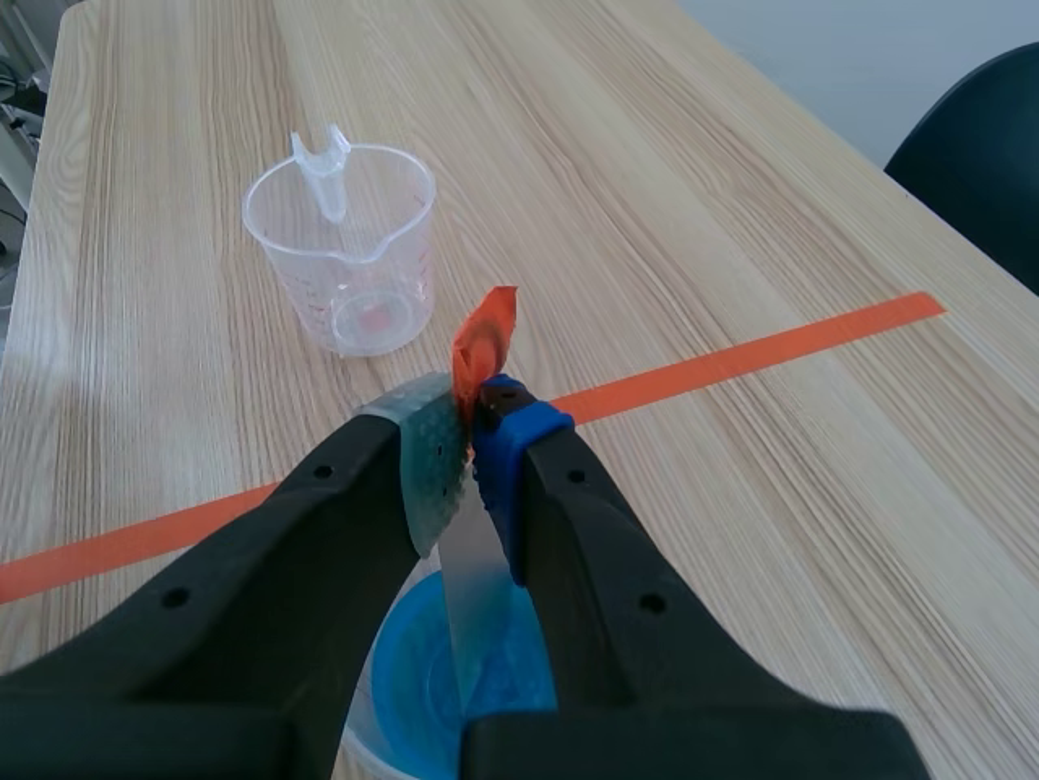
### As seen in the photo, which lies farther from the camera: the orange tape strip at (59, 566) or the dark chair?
dark chair

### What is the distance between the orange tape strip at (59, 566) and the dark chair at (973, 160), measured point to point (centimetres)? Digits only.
64.5

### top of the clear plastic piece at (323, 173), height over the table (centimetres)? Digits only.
8.5

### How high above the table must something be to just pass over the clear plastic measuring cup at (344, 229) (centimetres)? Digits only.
8.9

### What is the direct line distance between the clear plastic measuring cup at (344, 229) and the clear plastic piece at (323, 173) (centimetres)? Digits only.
3.6

